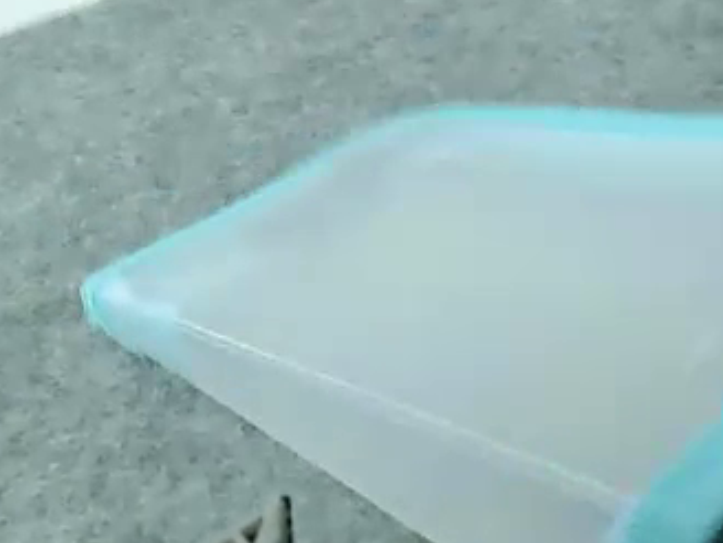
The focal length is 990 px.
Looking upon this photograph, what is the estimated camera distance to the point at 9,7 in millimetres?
440

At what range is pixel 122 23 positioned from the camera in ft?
1.411

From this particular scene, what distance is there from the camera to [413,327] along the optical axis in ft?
0.723

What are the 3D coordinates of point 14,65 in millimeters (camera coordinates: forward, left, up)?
(425, 143, 84)

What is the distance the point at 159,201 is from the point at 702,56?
191mm

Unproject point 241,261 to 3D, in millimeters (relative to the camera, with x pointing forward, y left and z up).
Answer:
(259, 31, 2)

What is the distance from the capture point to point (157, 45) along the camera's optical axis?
41.4cm

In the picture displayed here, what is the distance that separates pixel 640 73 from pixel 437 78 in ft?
0.232

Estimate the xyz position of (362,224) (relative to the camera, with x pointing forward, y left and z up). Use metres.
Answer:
(0.256, 0.000, 0.012)

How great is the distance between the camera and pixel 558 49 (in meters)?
0.360

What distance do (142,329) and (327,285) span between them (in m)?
0.071

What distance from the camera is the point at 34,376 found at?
0.301m

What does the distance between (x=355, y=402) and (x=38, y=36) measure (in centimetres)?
29.0

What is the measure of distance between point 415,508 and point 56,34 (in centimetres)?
29.9

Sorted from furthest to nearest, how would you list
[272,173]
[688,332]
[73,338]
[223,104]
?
[223,104]
[272,173]
[73,338]
[688,332]

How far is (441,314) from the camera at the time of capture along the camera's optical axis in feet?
0.723

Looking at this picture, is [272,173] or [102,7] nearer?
[272,173]

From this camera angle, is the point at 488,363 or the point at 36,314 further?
the point at 36,314

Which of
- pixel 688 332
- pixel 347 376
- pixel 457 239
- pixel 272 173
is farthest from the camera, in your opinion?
pixel 272 173

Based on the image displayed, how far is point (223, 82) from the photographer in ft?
1.269

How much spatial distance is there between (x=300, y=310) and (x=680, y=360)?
0.300 ft

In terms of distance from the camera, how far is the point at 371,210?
0.259 meters
